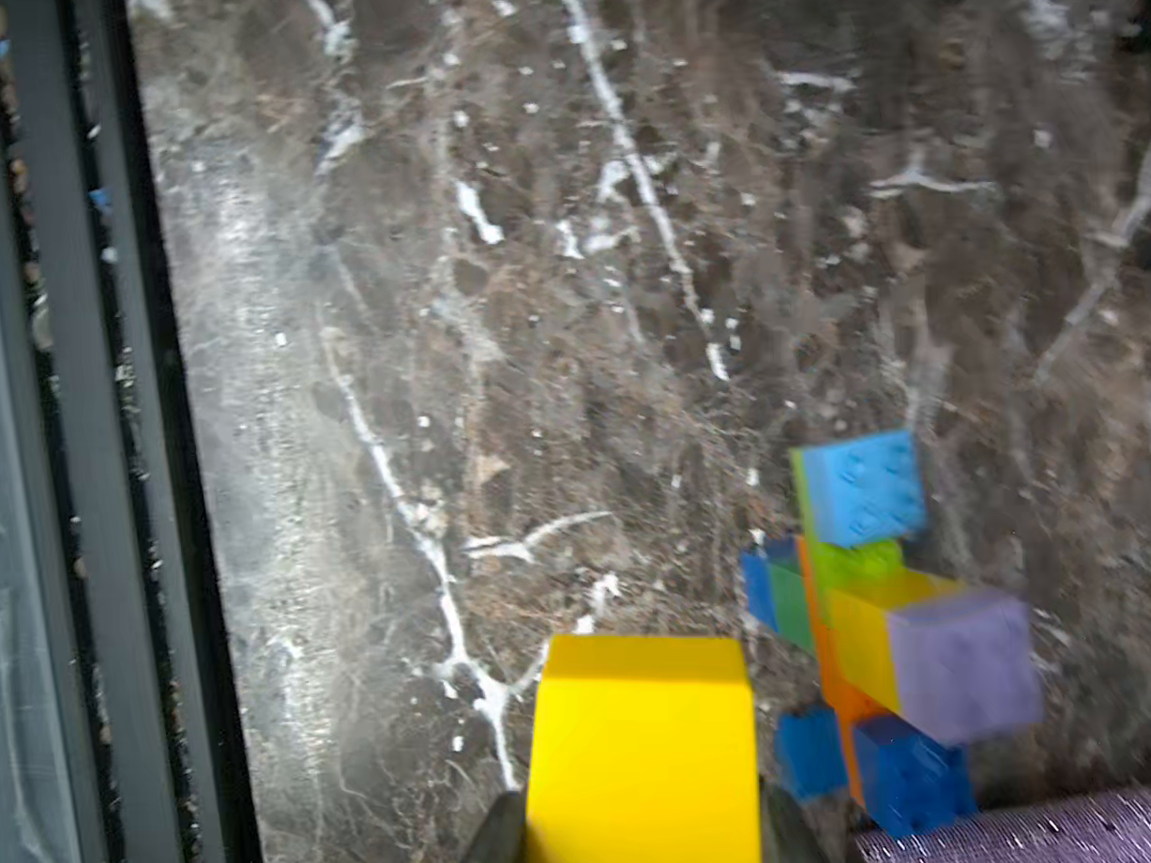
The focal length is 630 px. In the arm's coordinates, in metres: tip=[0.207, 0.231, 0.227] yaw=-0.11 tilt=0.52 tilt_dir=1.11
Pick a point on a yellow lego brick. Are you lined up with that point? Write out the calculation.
Yellow lego brick: pixel (644, 738)
Spot straight below the gripper: (634, 821)
Offset right in the image ≈ -0.001 m
Offset up in the image ≈ 0.014 m
Image right, in the arm's axes = (cos(yaw), sin(yaw)) = (cos(-0.11), sin(-0.11)) = (0.994, -0.110)
Image up, in the arm's axes = (-sin(yaw), cos(yaw)) = (0.110, 0.994)
Move = offset right * image right + offset up * image up = -0.001 * (0.994, -0.110) + 0.014 * (0.110, 0.994) = (0.001, 0.014) m
New position = tip + move = (0.207, 0.231) + (0.001, 0.014) = (0.208, 0.245) m
Length of the move = sqrt(0.001^2 + 0.014^2) = 0.014 m
Lined up (within 0.02 m)? 0.014 < 0.02, so yes
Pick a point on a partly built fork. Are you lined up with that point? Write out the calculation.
Partly built fork: pixel (888, 652)
Spot straight below the gripper: (634, 821)
Offset right in the image ≈ 0.095 m
Offset up in the image ≈ -0.001 m
Image right, in the arm's axes = (cos(yaw), sin(yaw)) = (cos(-0.11), sin(-0.11)) = (0.994, -0.110)
Image up, in the arm's axes = (-sin(yaw), cos(yaw)) = (0.110, 0.994)
Move = offset right * image right + offset up * image up = 0.095 * (0.994, -0.110) + (-0.001) * (0.110, 0.994) = (0.094, -0.011) m
New position = tip + move = (0.207, 0.231) + (0.094, -0.011) = (0.301, 0.220) m
Length of the move = sqrt(0.094^2 + (-0.011)^2) = 0.095 m
Lined up (within 0.02 m)? 0.095 >= 0.02, so no
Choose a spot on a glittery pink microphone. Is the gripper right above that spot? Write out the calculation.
Glittery pink microphone: pixel (1034, 851)
Spot straight below the gripper: (634, 821)
Offset right in the image ≈ 0.239 m
Offset up in the image ≈ -0.125 m
Image right, in the arm's axes = (cos(yaw), sin(yaw)) = (cos(-0.11), sin(-0.11)) = (0.994, -0.110)
Image up, in the arm's axes = (-sin(yaw), cos(yaw)) = (0.110, 0.994)
Move = offset right * image right + offset up * image up = 0.239 * (0.994, -0.110) + (-0.125) * (0.110, 0.994) = (0.224, -0.151) m
New position = tip + move = (0.207, 0.231) + (0.224, -0.151) = (0.431, 0.080) m
Length of the move = sqrt(0.224^2 + (-0.151)^2) = 0.270 m
Lined up (within 0.02 m)? 0.270 >= 0.02, so no
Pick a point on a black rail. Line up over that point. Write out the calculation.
Black rail: pixel (168, 466)
Spot straight below the gripper: (634, 821)
Offset right in the image ≈ -0.170 m
Offset up in the image ≈ 0.053 m
Image right, in the arm's axes = (cos(yaw), sin(yaw)) = (cos(-0.11), sin(-0.11)) = (0.994, -0.110)
Image up, in the arm's axes = (-sin(yaw), cos(yaw)) = (0.110, 0.994)
Move = offset right * image right + offset up * image up = -0.170 * (0.994, -0.110) + 0.053 * (0.110, 0.994) = (-0.163, 0.071) m
New position = tip + move = (0.207, 0.231) + (-0.163, 0.071) = (0.044, 0.302) m
Length of the move = sqrt((-0.163)^2 + 0.071^2) = 0.178 m
Lined up to begin with (within 0.02 m)? 0.178 >= 0.02, so no
